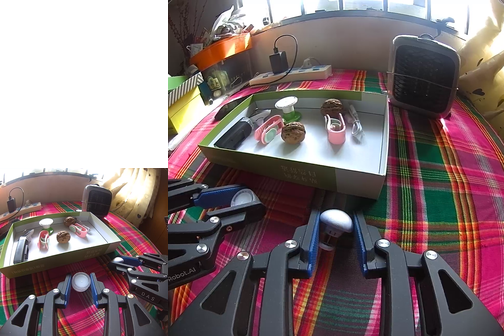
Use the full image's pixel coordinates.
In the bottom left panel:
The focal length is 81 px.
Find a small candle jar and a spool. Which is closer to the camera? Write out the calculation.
Small candle jar: at (81, 281), depth ≈ 11.0 cm
Spool: at (46, 224), depth ≈ 16.2 cm
Depths: 11.0 < 16.2
Answer: small candle jar
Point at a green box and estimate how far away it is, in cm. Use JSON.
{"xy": [57, 262], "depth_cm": 12.4}
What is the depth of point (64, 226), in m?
0.218
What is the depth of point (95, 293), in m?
0.075
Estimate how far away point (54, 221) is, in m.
0.213
